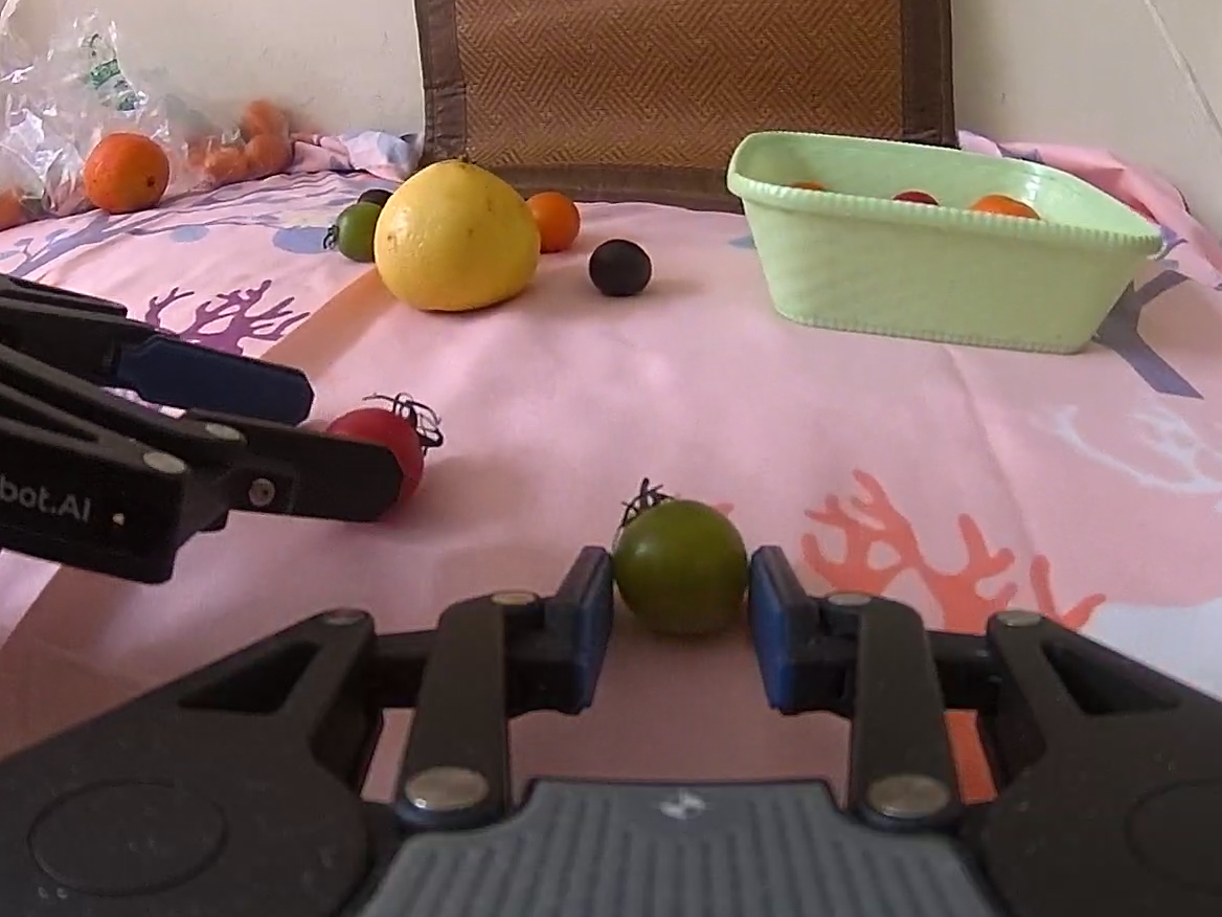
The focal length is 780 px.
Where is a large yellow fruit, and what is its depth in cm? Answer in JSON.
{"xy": [453, 236], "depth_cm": 26.8}
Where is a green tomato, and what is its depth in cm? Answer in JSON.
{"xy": [680, 557], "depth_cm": 14.0}
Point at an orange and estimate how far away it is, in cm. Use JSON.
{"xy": [128, 170], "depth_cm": 44.3}
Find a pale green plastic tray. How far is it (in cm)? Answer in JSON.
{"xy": [854, 259], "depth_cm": 26.6}
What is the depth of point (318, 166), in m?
0.574
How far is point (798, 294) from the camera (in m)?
0.284
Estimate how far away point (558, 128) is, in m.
0.542
